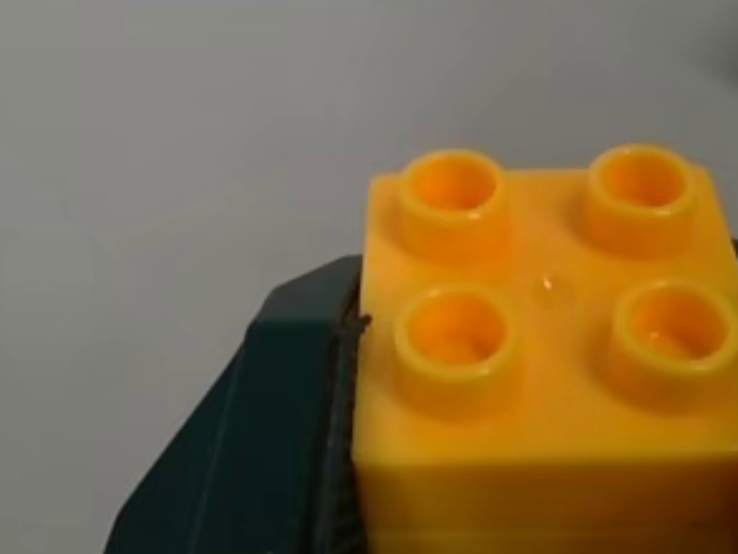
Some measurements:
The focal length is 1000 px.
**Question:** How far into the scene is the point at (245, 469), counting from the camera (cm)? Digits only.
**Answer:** 6.5

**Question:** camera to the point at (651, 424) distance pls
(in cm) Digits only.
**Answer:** 7.1

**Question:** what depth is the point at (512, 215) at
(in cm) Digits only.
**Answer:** 8.7

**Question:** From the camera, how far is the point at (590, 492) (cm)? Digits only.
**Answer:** 7.2

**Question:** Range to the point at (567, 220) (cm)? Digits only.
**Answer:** 8.6

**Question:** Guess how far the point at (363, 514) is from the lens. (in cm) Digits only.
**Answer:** 7.5

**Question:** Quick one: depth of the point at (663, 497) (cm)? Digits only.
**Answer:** 7.2

